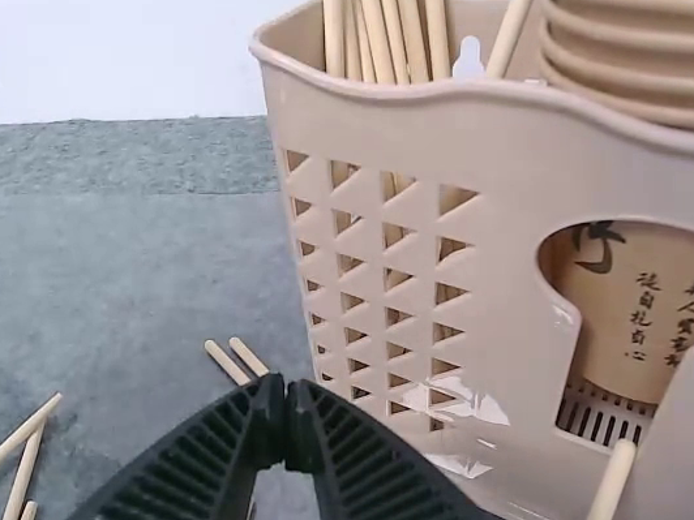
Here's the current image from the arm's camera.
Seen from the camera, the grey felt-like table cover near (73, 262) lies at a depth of 35.4 cm.
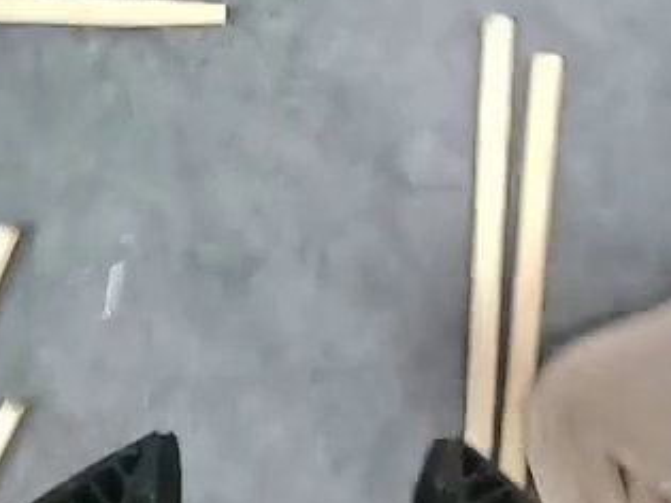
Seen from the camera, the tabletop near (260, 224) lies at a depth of 20.1 cm.
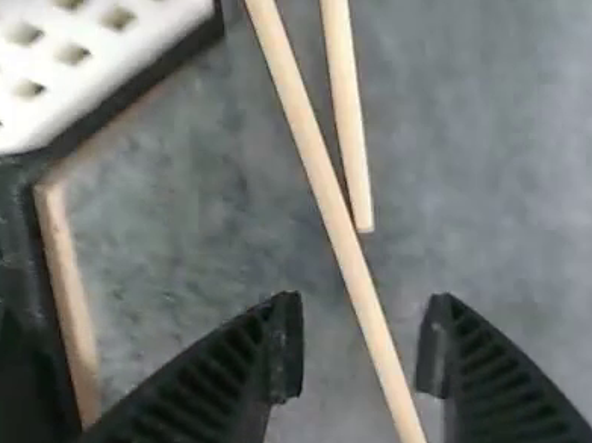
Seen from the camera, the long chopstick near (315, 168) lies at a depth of 14.6 cm.
